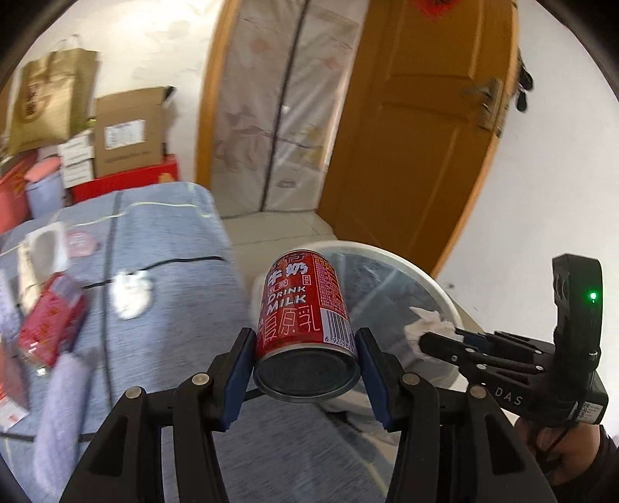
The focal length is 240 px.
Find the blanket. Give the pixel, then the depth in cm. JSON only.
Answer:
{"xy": [174, 271], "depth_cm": 22.1}

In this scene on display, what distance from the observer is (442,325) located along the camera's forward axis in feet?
0.602

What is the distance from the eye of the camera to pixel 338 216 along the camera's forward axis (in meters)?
1.380

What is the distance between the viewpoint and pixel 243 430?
12.5cm

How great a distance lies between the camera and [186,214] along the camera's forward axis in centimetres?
33.1

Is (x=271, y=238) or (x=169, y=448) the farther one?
(x=271, y=238)

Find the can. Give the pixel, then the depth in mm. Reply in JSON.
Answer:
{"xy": [306, 317], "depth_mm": 101}

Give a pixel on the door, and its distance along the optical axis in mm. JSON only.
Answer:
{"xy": [418, 136], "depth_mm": 711}

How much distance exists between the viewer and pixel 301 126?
47.12 inches

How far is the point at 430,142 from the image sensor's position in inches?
25.90

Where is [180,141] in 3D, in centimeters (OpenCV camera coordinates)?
(-49.0, -49.7, 72.5)

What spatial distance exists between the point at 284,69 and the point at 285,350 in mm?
1367

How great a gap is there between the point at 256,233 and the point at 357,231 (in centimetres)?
55.4

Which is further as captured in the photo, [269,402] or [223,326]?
[223,326]

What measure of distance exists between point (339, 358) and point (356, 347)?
0.58 inches

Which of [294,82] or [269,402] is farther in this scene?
[294,82]

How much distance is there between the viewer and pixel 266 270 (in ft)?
3.590

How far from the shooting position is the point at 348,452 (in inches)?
5.24

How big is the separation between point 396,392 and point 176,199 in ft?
1.391

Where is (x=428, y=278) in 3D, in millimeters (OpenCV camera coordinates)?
(174, 12, 310)
